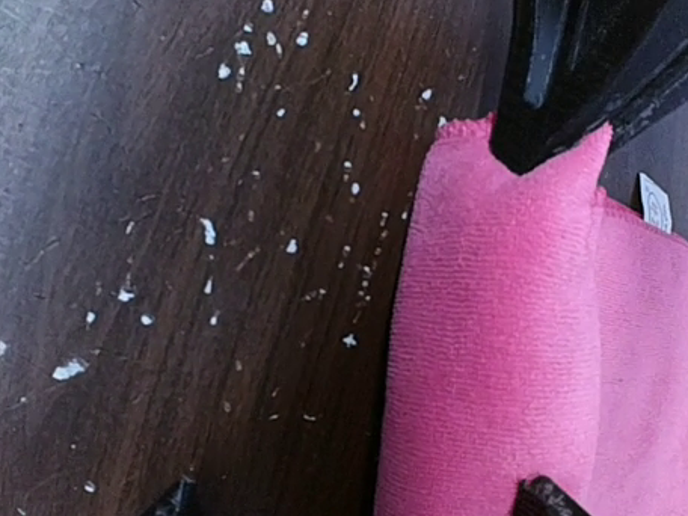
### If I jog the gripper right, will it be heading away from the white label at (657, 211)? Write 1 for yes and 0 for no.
0

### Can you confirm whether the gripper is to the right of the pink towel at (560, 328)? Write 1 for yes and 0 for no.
0

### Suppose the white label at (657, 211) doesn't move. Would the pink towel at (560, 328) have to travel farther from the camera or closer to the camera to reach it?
farther

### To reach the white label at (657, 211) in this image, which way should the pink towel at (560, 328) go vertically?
up

